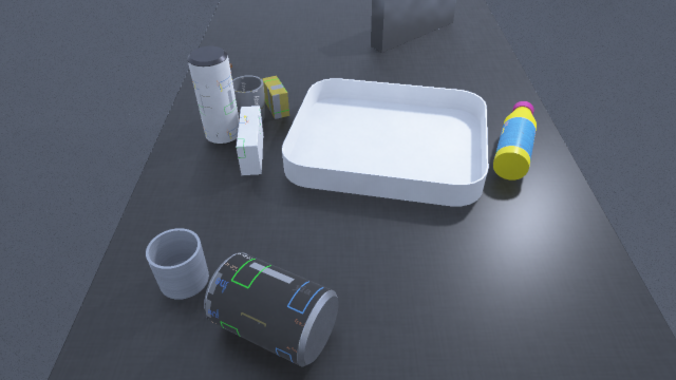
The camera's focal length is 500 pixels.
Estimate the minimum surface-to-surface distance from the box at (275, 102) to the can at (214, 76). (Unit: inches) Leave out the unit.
2.3

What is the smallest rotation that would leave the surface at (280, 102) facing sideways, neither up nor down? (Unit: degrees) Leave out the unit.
0

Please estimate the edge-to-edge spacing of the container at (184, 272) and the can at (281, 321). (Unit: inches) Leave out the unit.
1.6

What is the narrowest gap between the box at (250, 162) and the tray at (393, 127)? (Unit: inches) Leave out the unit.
1.2

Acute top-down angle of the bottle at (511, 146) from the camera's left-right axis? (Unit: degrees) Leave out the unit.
68

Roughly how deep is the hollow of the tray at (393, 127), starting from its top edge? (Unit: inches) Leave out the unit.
1.4

